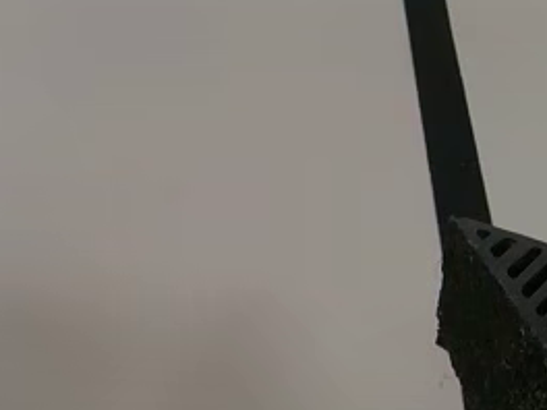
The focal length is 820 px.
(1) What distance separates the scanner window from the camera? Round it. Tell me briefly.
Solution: I can't tell, because I don't see any scanner window.
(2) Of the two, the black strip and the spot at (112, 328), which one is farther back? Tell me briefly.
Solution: It would be the black strip.
